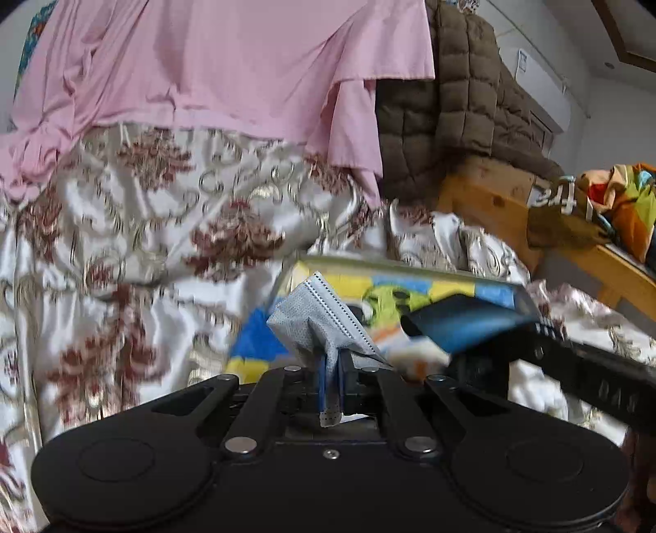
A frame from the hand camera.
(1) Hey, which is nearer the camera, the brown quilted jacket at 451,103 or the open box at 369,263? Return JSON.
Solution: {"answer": "open box"}
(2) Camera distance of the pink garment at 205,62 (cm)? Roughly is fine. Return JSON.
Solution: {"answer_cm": 63}
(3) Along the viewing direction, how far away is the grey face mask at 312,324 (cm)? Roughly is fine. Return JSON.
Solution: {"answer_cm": 14}
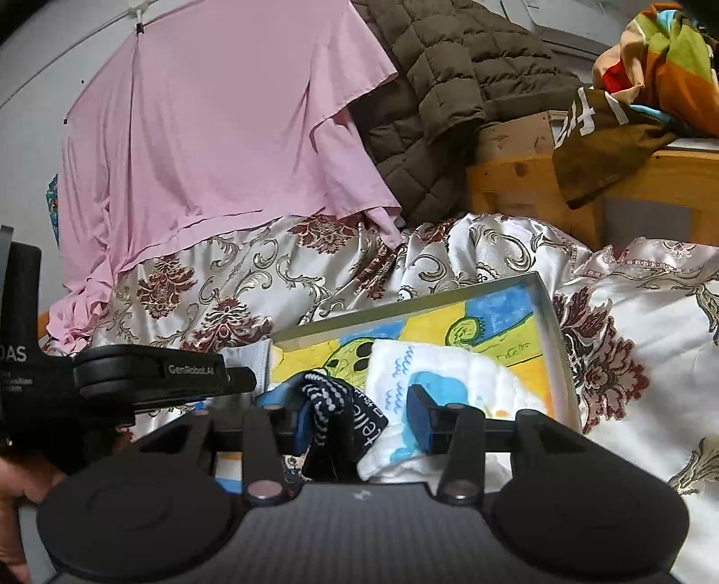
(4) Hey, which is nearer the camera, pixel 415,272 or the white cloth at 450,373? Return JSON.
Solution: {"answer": "white cloth at 450,373"}
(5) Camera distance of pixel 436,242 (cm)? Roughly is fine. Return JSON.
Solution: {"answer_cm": 49}
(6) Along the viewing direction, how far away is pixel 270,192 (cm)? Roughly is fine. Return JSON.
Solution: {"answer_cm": 88}
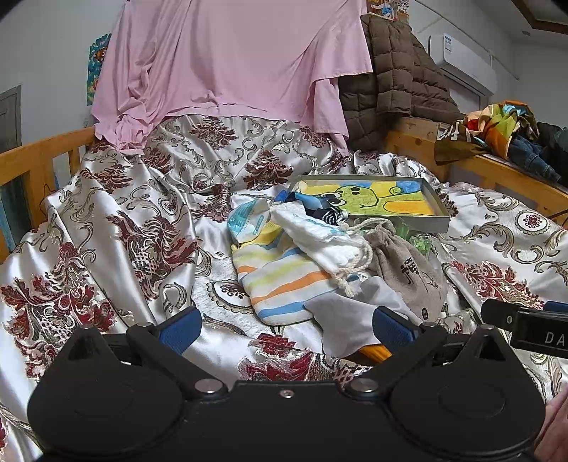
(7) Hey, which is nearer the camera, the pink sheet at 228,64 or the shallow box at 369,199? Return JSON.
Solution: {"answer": "shallow box"}
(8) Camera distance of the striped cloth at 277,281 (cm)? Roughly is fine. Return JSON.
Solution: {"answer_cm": 29}
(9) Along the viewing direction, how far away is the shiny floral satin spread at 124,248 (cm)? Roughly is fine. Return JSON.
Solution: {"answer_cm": 25}
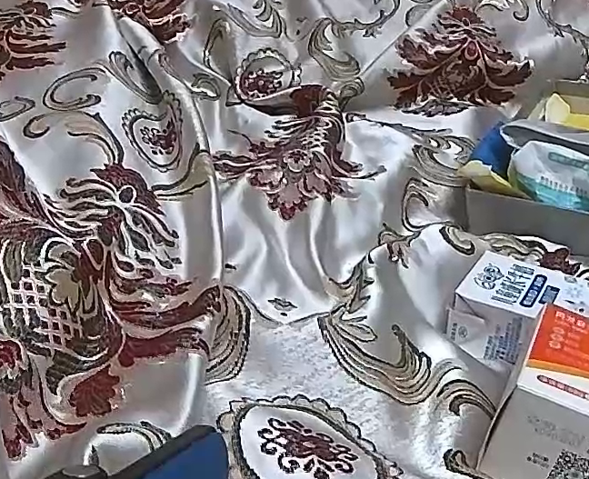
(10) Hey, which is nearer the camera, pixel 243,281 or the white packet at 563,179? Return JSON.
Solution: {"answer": "pixel 243,281"}
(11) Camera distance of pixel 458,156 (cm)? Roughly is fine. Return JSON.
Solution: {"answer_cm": 51}
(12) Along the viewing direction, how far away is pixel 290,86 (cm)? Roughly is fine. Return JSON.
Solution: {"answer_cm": 59}
